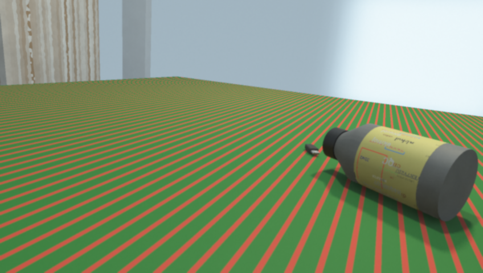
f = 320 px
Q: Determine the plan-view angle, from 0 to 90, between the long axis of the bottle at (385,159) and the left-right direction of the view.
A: 56°
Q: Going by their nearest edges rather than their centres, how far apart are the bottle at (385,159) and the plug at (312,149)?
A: 3.4 centimeters
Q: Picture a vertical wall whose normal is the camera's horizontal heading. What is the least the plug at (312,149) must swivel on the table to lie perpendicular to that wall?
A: 8°
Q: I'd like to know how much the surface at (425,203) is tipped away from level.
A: 62°
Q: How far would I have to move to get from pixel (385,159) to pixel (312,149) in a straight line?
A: 12.1 centimeters
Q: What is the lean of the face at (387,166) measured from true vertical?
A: 8°
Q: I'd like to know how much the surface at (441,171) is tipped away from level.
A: 61°
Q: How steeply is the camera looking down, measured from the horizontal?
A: 15°
